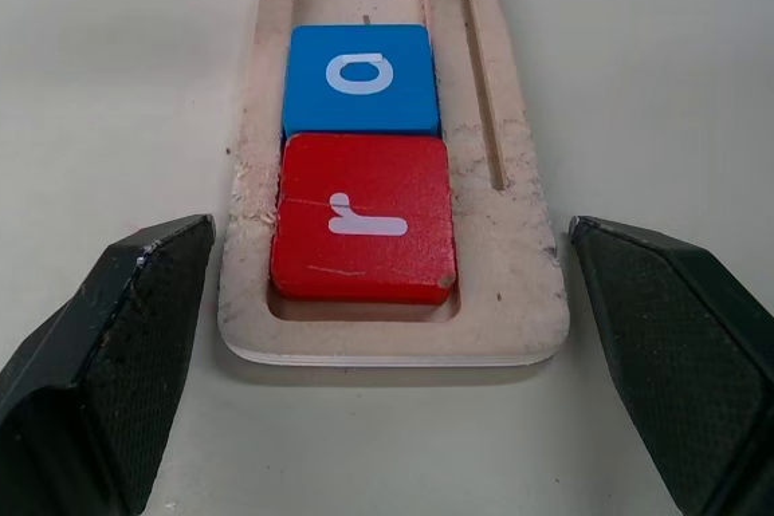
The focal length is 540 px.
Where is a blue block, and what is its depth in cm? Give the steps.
Pixel: (358, 77)
Opposite edges: (285, 80), (433, 79)
Span in the image = √((433 − 285)² + (80 − 79)²) = 148 px
Real span ≈ 2.9 cm
Distance from the camera = focal length × real span ÷ span in the image = 540 × 2.9 ÷ 148 = 10.6 cm
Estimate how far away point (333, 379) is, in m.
0.085
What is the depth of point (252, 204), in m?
0.096
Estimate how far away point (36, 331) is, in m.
0.065
